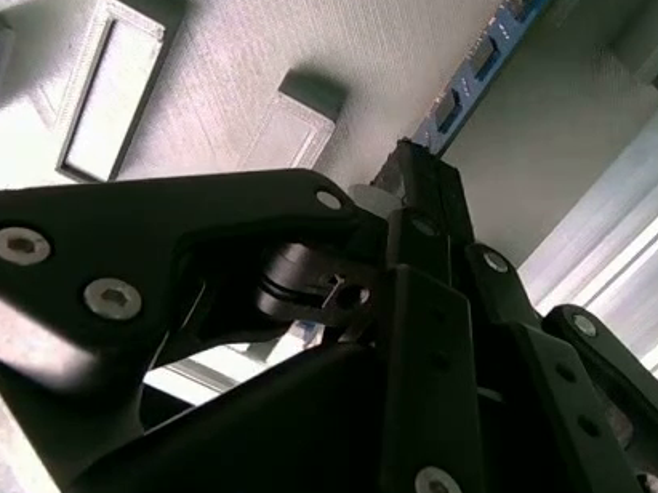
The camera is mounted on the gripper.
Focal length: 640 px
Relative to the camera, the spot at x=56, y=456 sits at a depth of 6.9 cm.
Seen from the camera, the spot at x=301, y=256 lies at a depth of 10.9 cm.
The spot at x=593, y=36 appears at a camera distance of 15.3 cm.
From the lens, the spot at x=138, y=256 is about 8.3 cm away.
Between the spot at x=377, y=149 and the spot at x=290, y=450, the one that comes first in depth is the spot at x=290, y=450.
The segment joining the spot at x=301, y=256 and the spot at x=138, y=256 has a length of 3.2 cm.
